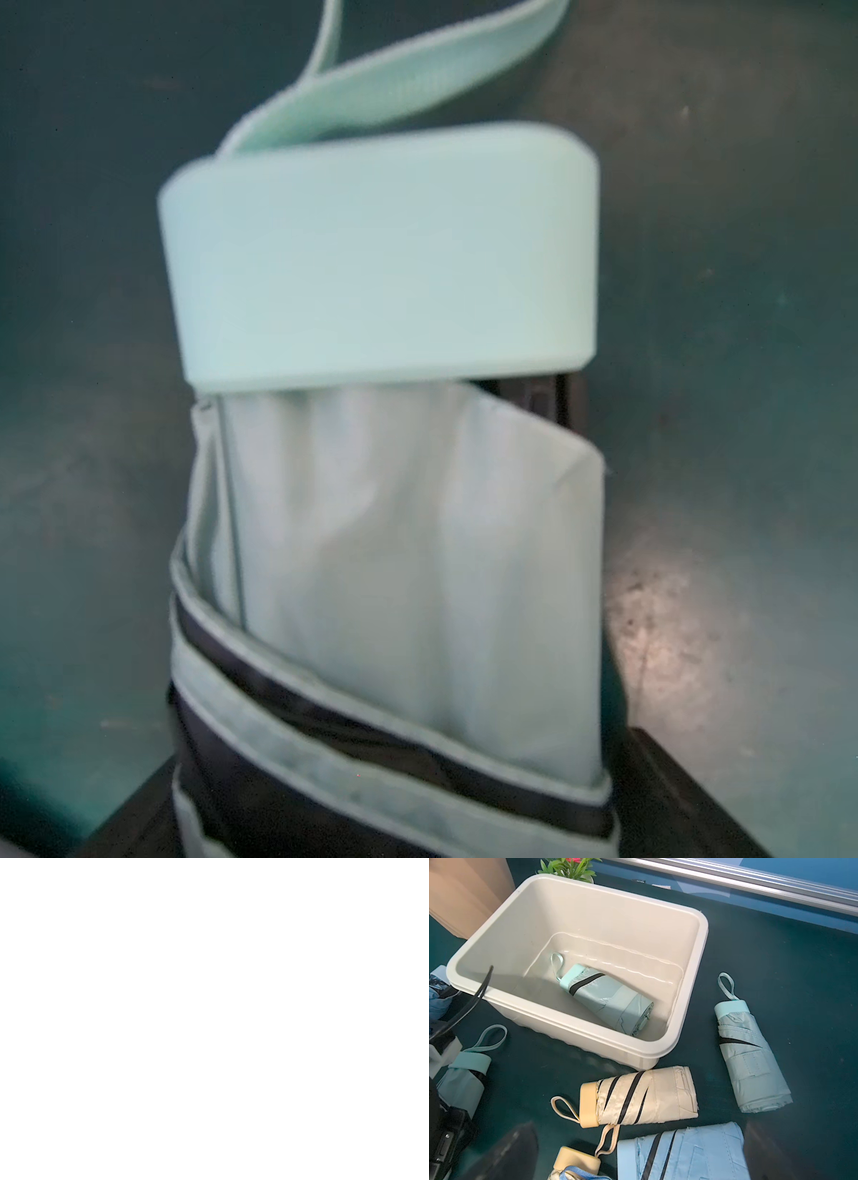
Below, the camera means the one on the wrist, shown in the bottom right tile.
In this photo, of the spot at pixel (x=509, y=1163) and the beige storage box located at (x=700, y=944), the one closer to the camera is the spot at pixel (x=509, y=1163).
The z-distance from the camera to the light blue umbrella located at (x=686, y=1159) is 12.5 inches.
The segment joining the light blue umbrella located at (x=686, y=1159) and the beige storage box located at (x=700, y=944) has a length of 10.1 inches.
The depth of the spot at pixel (x=665, y=1123) is 14.3 inches.
